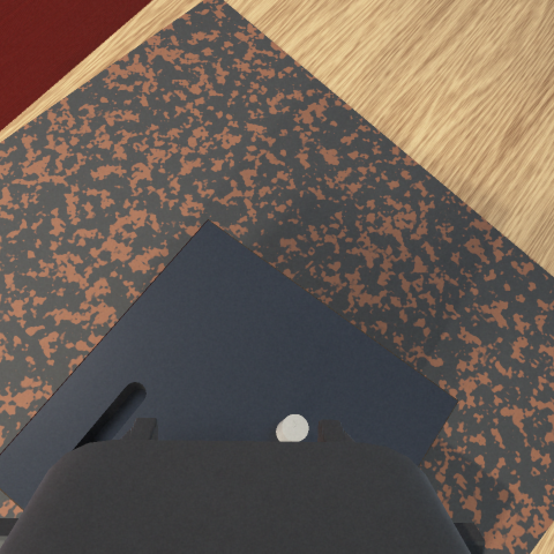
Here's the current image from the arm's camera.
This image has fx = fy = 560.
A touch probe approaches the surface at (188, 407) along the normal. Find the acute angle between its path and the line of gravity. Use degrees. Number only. 0
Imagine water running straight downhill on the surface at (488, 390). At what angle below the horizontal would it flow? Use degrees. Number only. 0
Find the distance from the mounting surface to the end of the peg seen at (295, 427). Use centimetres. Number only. 1.7
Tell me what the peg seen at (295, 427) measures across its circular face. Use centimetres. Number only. 0.9
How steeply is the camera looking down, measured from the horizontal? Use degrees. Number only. 69
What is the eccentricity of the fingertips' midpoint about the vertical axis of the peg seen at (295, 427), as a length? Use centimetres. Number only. 2.1
